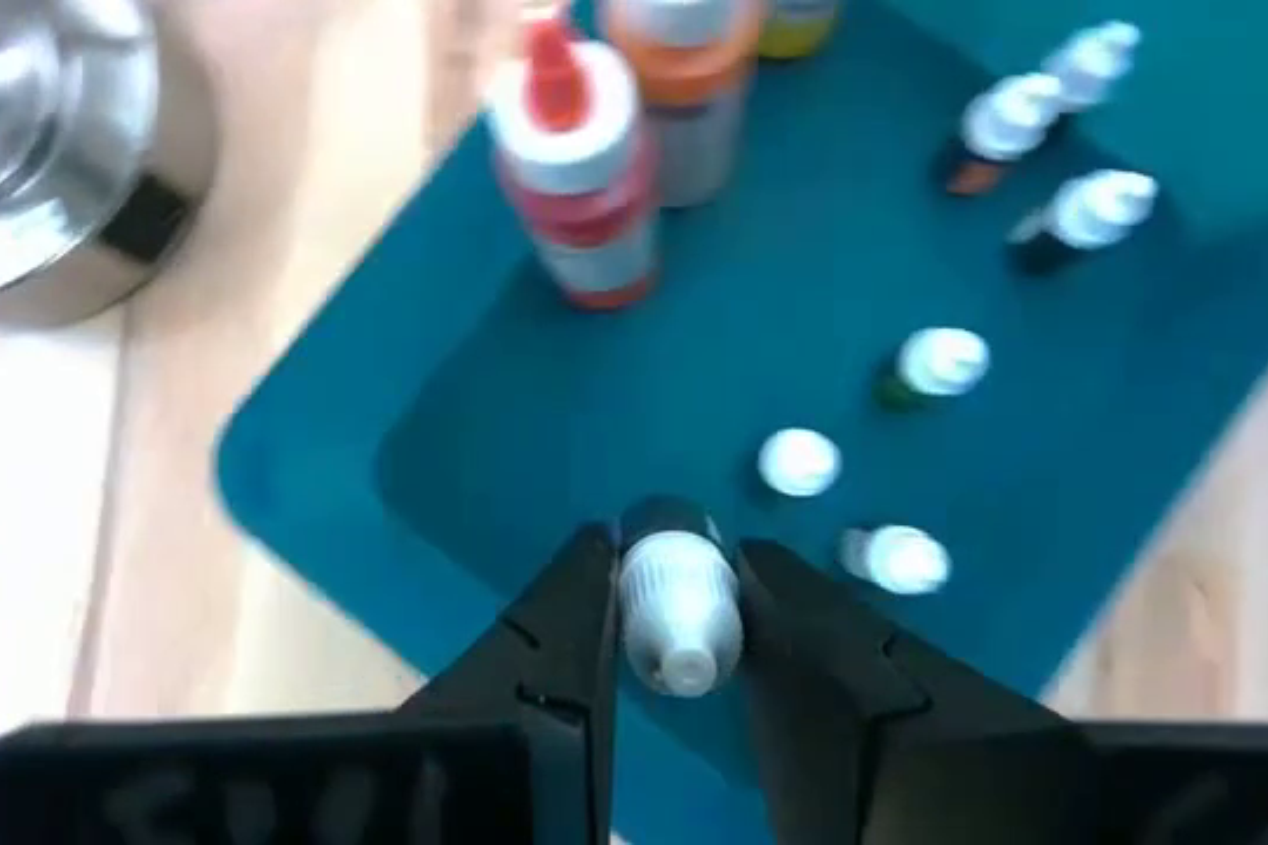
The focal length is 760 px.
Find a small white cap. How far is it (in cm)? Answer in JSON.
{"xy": [945, 353], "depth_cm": 19.6}
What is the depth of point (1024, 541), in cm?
22.4
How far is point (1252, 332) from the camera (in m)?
0.178
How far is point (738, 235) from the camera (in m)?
0.243
